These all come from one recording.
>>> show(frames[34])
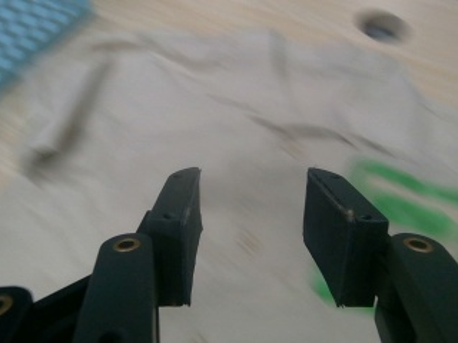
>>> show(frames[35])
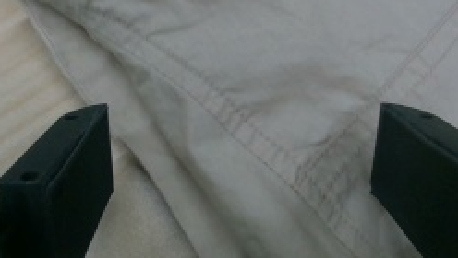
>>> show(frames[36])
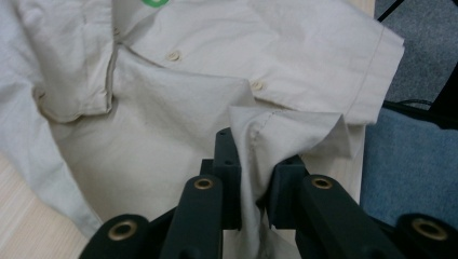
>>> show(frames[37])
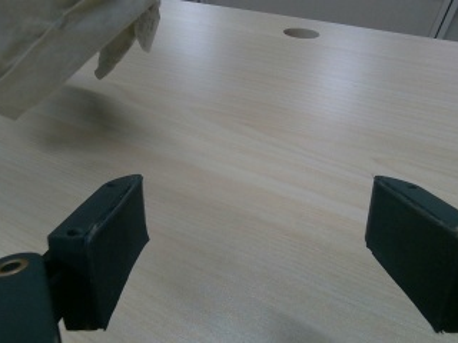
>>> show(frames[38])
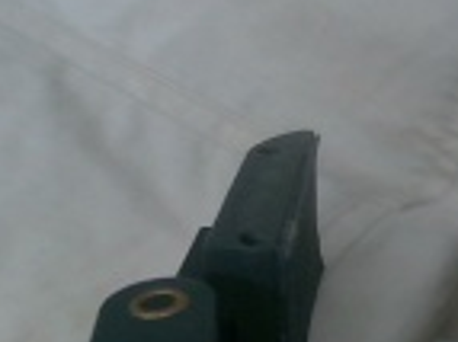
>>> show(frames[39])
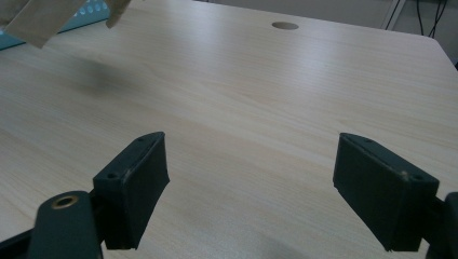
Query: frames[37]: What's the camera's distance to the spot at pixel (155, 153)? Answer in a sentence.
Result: It's roughly 20.7 centimeters from the lens.
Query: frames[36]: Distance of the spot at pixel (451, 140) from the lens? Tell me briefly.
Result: Somewhere near 22.4 centimeters.
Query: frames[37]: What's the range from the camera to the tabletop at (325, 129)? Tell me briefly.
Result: 23.7 centimeters or so.
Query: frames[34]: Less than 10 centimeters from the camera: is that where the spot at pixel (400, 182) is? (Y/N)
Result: N
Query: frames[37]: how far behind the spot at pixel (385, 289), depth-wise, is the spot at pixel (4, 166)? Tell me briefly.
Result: Looks like 5.6 centimeters.
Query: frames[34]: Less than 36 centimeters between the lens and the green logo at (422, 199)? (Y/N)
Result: Y
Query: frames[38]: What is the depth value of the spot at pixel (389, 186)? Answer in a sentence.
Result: It's roughly 15.8 centimeters from the lens.
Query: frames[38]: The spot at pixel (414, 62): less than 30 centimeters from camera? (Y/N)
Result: Y
